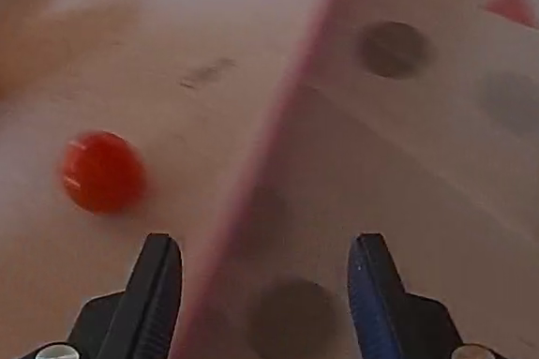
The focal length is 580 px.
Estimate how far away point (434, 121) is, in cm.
21.7
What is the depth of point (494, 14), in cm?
24.7
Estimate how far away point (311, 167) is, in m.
0.210
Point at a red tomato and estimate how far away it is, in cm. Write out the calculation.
Position in the image: (100, 167)
Opposite edges: (103, 131), (103, 213)
Apparent span = 213 − 131 = 82 px
Physical span ≈ 2.9 cm
Depth = focal length × physical span ÷ apparent span = 580 × 2.9 ÷ 82 = 20.5 cm
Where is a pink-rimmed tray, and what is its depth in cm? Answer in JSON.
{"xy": [153, 2], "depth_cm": 26.9}
